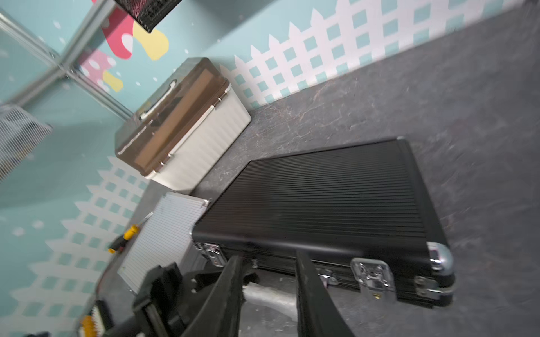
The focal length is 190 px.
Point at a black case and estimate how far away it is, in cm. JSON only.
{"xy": [340, 202], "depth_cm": 23.0}
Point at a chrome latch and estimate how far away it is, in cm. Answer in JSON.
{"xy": [372, 271], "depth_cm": 16.1}
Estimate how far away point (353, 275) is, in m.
0.175
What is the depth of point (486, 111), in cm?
29.2
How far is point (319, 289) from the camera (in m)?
0.073
